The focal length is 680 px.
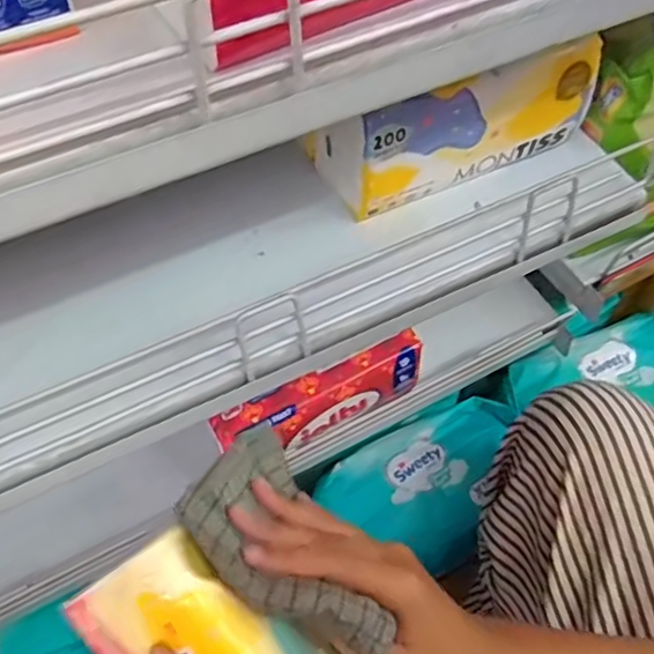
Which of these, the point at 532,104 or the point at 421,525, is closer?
the point at 532,104

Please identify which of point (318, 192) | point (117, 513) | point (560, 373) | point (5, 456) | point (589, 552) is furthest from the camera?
point (560, 373)

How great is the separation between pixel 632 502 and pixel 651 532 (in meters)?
0.023

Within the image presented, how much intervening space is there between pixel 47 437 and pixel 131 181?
24.0 centimetres

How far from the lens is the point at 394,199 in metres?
0.495

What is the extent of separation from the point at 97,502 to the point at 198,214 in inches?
10.88

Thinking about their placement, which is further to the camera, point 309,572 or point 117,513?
point 117,513

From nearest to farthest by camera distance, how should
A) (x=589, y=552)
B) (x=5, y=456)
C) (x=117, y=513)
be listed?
(x=5, y=456)
(x=589, y=552)
(x=117, y=513)

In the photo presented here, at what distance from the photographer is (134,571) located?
32.7 cm

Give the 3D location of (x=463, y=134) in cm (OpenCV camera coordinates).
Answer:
(9.5, -13.2, 47.3)

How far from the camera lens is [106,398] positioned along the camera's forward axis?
0.416m

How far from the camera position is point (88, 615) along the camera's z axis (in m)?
0.339

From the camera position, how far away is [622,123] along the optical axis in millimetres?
542

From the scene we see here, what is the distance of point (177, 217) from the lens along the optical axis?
0.577m

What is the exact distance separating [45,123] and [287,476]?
0.792 feet

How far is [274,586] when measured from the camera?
325mm

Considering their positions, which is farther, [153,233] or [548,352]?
[548,352]

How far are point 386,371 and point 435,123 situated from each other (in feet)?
0.675

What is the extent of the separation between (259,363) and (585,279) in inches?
15.29

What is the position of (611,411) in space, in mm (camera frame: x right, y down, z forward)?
(213, 64, 499)

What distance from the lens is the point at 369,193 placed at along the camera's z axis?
47.9 centimetres

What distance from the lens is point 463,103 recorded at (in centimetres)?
45.2

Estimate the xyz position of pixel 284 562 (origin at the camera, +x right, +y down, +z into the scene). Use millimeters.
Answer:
(-21, 118, 336)
